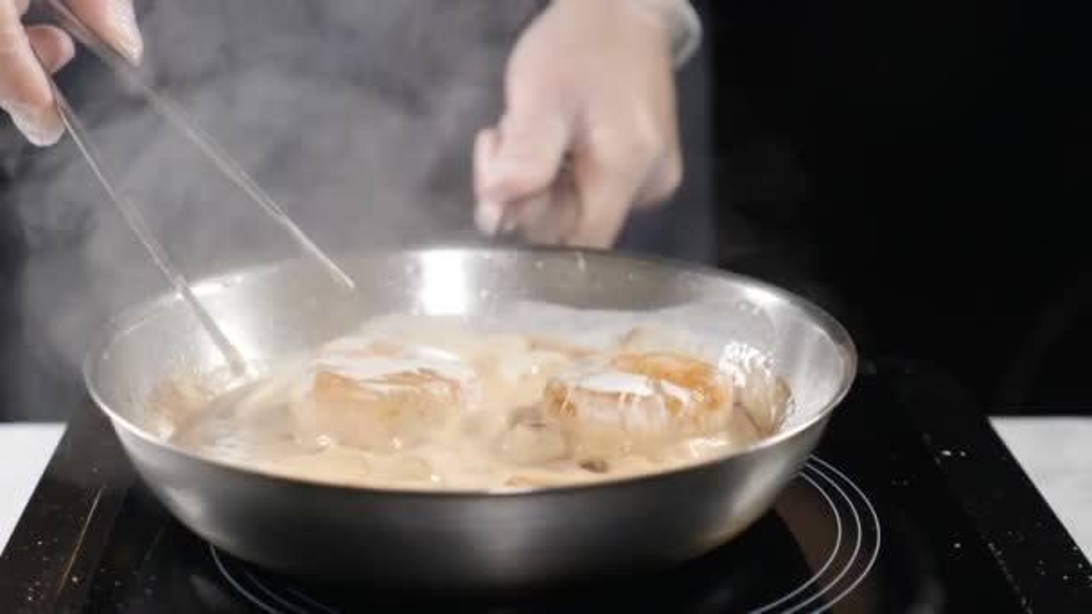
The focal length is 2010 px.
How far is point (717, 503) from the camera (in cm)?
69.1
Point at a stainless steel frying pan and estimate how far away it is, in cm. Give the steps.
Location: (457, 517)
Endpoints: (112, 421), (818, 431)
Span in pixels = √((818 - 112)² + (431 - 421)²) = 706 px
Actual span ≈ 24.5 cm
Distance from the camera = focal length × actual span / span in pixels = 2010 × 24.5 / 706 = 69.8 cm
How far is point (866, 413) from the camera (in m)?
0.884
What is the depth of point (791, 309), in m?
0.847
